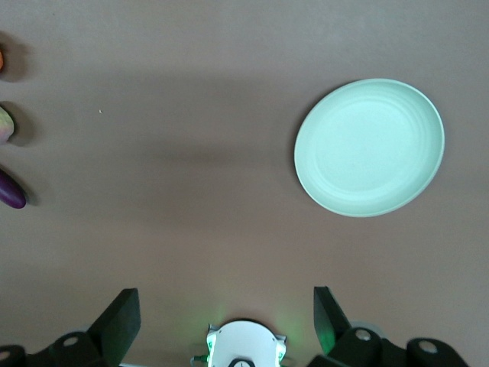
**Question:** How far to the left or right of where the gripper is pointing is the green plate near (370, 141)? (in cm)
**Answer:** right: 21.5

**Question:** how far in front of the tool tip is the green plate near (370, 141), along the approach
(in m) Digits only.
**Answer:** 0.324

